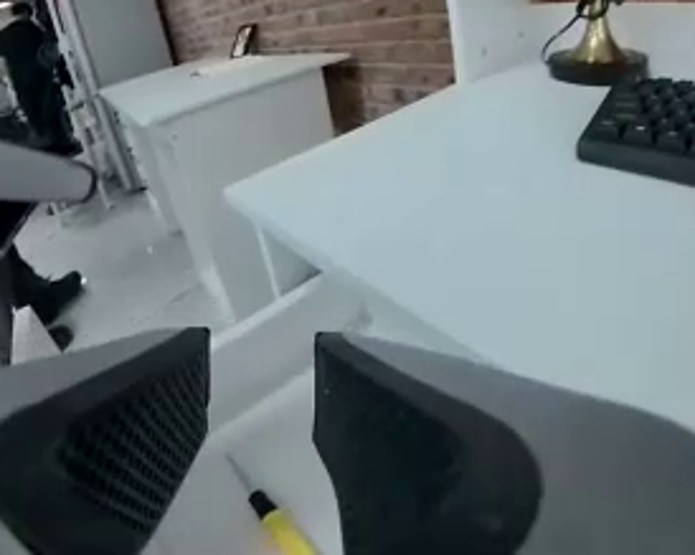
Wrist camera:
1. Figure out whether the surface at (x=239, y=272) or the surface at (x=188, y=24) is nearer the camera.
The surface at (x=239, y=272)
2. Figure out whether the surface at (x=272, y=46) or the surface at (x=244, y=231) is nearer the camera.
The surface at (x=244, y=231)
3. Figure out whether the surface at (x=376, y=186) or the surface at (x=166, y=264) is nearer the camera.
The surface at (x=376, y=186)
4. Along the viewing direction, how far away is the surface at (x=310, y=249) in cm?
23.9 centimetres
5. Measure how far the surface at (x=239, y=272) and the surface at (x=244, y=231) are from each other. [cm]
12.1 centimetres
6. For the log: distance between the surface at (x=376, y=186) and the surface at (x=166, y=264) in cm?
149.2 centimetres
